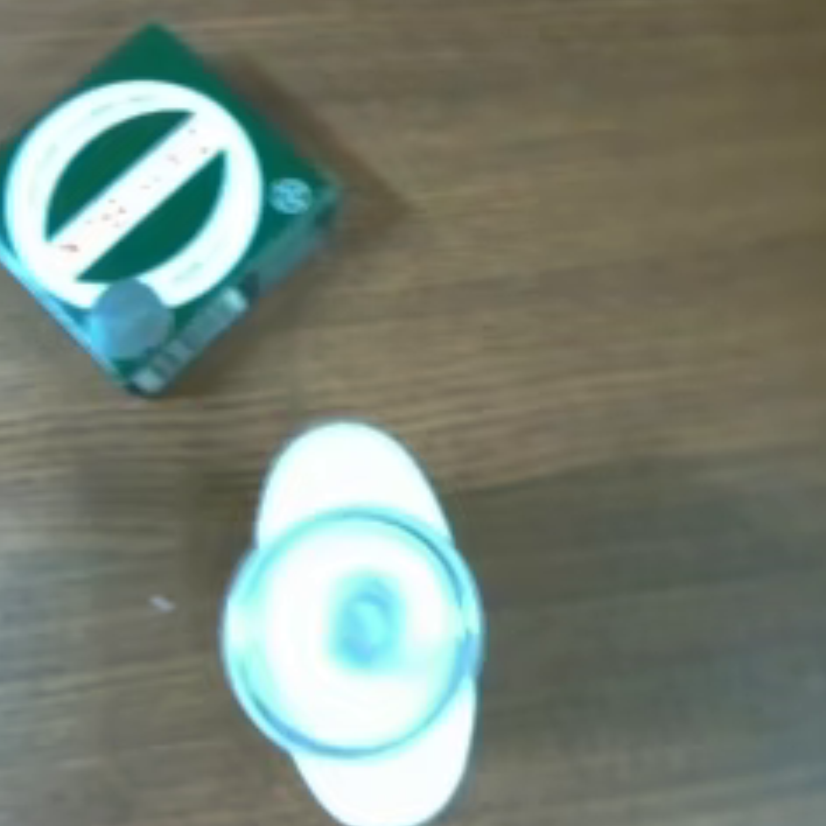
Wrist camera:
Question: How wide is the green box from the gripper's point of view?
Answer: 6.3 centimeters

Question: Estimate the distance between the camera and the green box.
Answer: 25.7 centimeters

